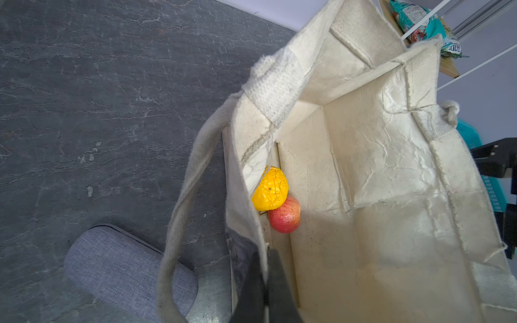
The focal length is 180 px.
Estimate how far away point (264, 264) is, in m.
0.077
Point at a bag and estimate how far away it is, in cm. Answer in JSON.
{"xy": [392, 252], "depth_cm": 23.5}
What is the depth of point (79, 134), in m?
0.273
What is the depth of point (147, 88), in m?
0.334
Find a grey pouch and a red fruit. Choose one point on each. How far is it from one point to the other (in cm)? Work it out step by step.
Grey pouch: pixel (112, 264), depth ≈ 21.7 cm
Red fruit: pixel (284, 217), depth ≈ 29.0 cm
Gap across the image ≈ 21.8 cm
Depth gap = 29.0 - 21.7 = 7.3 cm
Total distance = √(gap across the image² + depth gap²) = √(21.8² + 7.3²) = 23.0 cm
